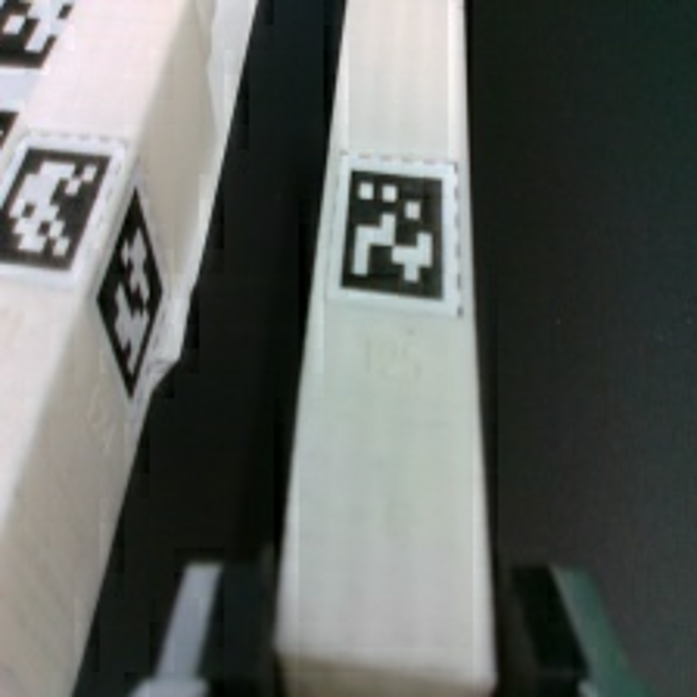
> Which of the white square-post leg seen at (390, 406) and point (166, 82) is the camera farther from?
I'd go with point (166, 82).
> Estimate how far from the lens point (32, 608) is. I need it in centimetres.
Approximately 8.3 centimetres.
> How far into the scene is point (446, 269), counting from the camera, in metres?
0.093 metres or so.
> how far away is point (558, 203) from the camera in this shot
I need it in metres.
Maybe 0.147 metres.
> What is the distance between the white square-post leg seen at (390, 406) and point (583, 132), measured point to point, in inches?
I'd say 4.6 inches.
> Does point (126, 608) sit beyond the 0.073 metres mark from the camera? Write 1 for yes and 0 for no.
1
